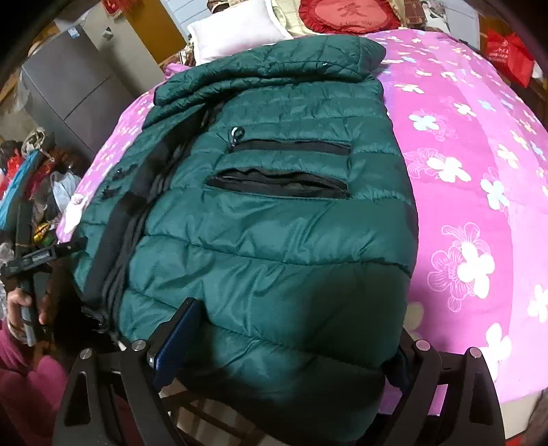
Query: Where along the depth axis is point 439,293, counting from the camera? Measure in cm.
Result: Its depth is about 10.2 centimeters.
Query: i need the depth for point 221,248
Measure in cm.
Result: It's 12.7 centimeters away.
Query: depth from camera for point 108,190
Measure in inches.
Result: 10.4 inches.
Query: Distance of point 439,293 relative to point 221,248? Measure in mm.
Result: About 143 millimeters.
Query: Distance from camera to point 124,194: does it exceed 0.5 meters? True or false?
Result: false
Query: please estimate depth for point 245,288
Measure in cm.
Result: Looks like 10.5 centimeters.
